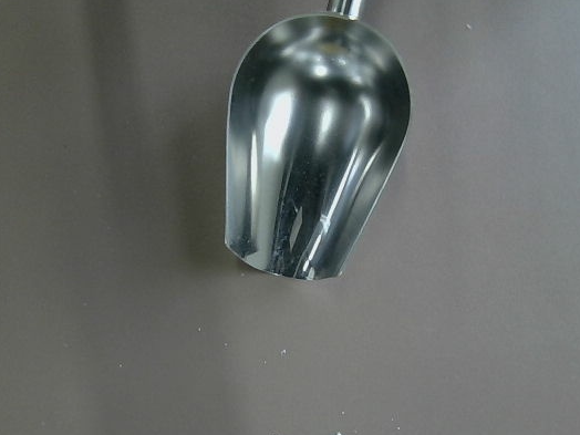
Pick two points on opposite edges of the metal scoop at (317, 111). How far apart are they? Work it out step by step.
Physical size: about 14.3 cm
Edge pixels: (316, 279), (319, 14)
Size in the image = sqrt((319 - 316)^2 + (279 - 14)^2) = 265 px
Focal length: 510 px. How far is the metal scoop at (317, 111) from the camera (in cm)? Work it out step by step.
Distance = focal length * physical size / size in the image = 510 * 14.3 / 265 = 27.5 cm
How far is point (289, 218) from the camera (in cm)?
29.2
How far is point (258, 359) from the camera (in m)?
0.316
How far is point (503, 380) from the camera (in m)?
0.317
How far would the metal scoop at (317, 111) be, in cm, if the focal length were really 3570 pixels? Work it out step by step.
Distance = focal length * physical size / size in the image = 3570 * 14.3 / 265 = 192.6 cm
